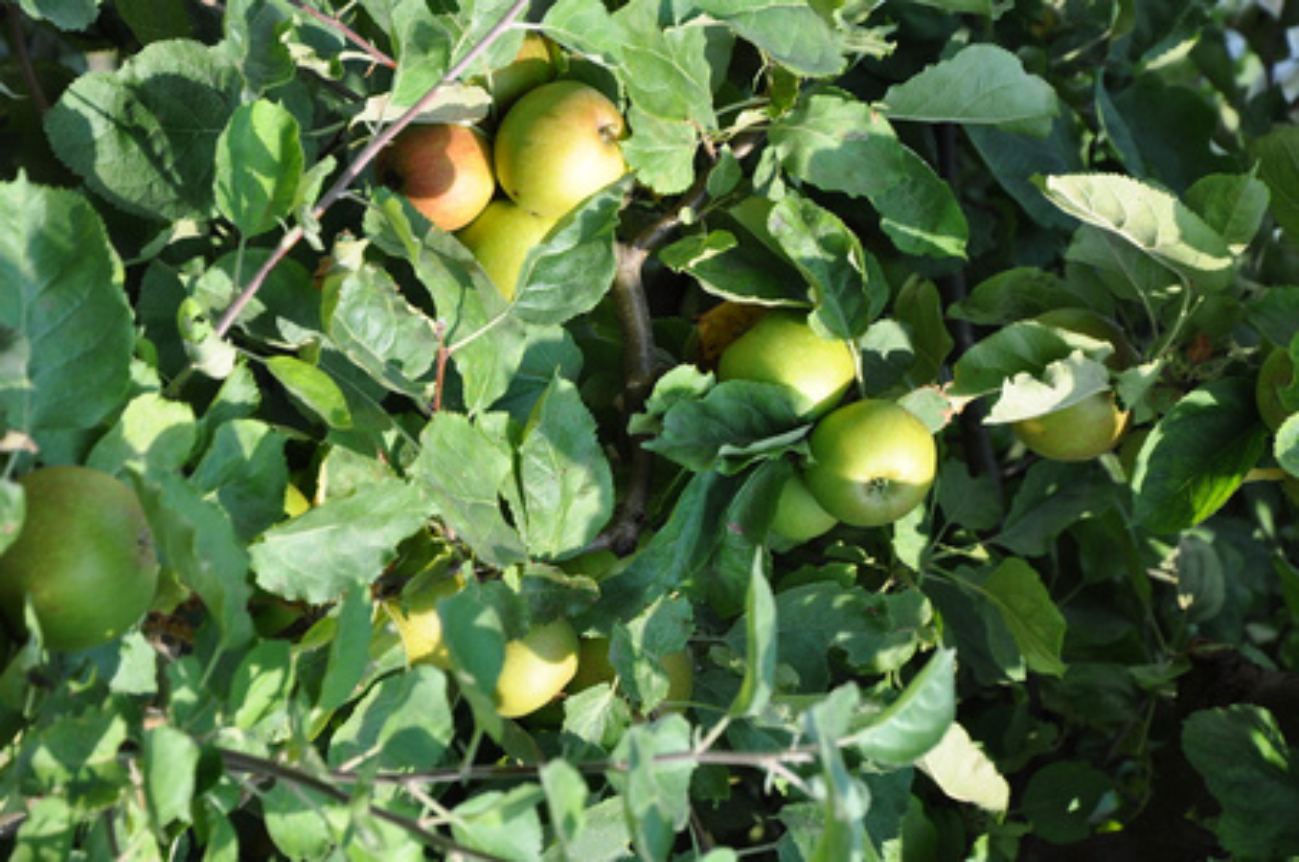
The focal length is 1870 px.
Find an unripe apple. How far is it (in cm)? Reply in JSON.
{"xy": [558, 147], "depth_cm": 84.5}
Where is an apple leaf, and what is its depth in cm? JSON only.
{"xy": [150, 127], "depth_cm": 84.7}
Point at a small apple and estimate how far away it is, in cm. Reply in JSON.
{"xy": [1090, 412], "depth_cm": 89.2}
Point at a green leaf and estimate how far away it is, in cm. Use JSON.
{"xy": [872, 170], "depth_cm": 87.1}
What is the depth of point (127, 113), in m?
0.843
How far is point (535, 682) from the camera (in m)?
0.819
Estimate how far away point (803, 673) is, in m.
0.872
